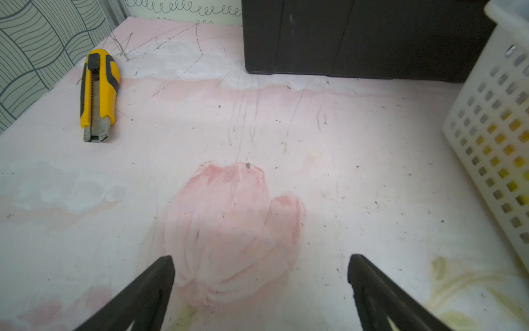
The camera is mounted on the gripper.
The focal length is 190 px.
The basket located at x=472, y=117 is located 219 mm from the end effector's fingertips.
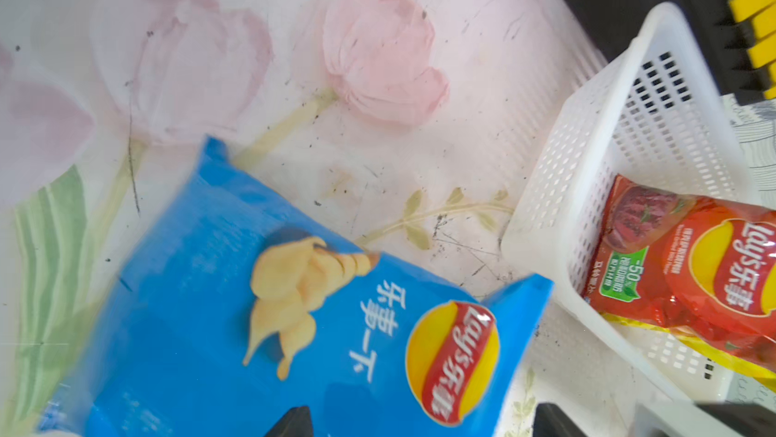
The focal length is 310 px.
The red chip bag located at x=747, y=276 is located 332 mm from the end effector's fingertips.
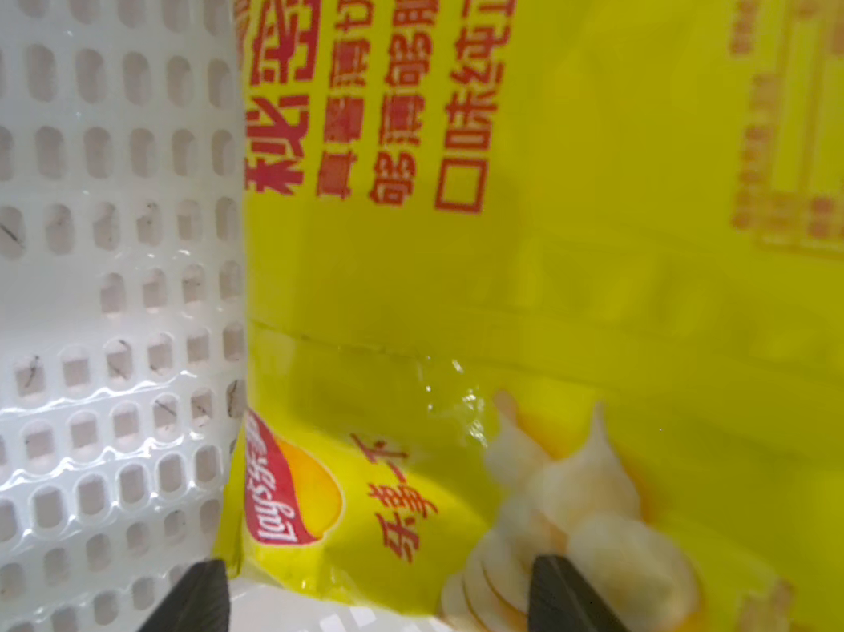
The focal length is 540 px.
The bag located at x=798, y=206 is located 84 mm from the end effector's fingertips.
